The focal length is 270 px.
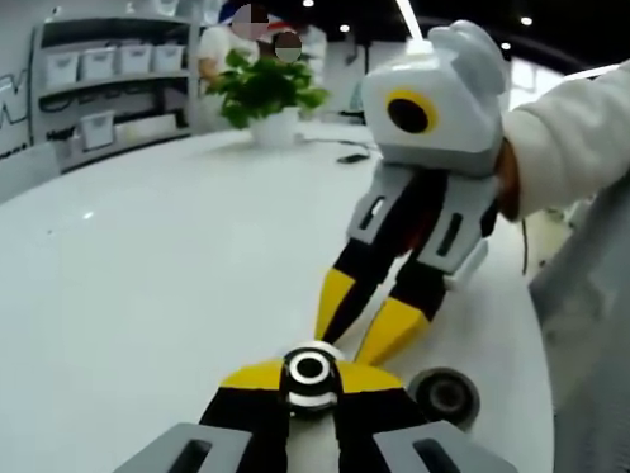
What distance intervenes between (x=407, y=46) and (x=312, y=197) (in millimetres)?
5224

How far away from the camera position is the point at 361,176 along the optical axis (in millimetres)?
511

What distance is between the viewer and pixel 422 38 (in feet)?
12.17

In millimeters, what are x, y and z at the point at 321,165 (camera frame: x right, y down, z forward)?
(15, -158, 585)

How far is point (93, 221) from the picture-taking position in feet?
0.98

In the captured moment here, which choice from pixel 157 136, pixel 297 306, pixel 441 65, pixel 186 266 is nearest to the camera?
pixel 441 65

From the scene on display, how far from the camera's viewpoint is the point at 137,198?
38.2 centimetres

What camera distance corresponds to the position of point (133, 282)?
0.645 feet

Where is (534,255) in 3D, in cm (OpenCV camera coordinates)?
(28.8, 2.5, 26.5)

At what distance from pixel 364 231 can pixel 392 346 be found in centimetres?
7.2

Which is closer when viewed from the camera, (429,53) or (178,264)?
(429,53)

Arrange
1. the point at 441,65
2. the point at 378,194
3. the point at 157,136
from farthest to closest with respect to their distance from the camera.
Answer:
the point at 157,136 → the point at 378,194 → the point at 441,65

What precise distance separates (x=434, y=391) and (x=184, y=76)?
8.378 feet

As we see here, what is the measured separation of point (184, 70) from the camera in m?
1.87

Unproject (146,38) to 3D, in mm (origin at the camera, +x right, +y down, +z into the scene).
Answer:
(-1594, -1903, 1660)

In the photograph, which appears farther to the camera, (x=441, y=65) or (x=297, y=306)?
(x=297, y=306)

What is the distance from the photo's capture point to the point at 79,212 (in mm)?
329

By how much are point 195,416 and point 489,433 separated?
160 mm

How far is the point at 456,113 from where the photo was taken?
10.6 cm

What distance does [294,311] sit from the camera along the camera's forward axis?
7.31 inches

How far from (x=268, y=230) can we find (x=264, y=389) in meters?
0.23

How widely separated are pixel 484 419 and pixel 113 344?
9.39 inches

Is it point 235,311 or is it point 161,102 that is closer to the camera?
point 235,311
